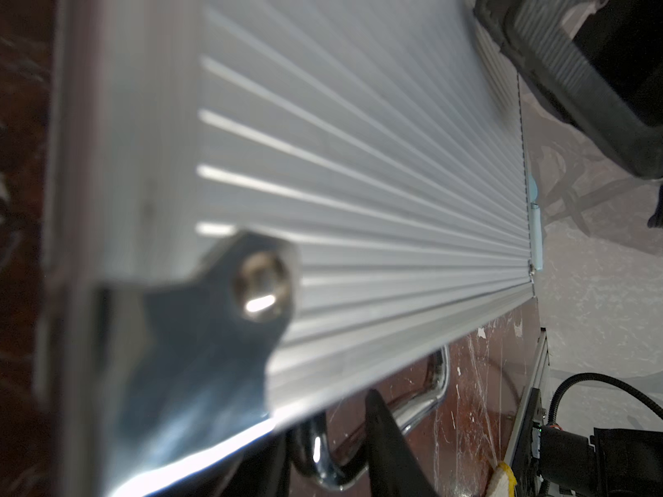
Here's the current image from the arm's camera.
The distance from the camera to the surface at (x=487, y=355) is 30cm.
The distance from the camera to the surface at (x=455, y=424) is 23cm.
The distance from the camera to the surface at (x=28, y=72) is 6cm.
The distance from the camera to the surface at (x=616, y=448) is 33cm.
The distance from the camera to the surface at (x=26, y=89) is 6cm.
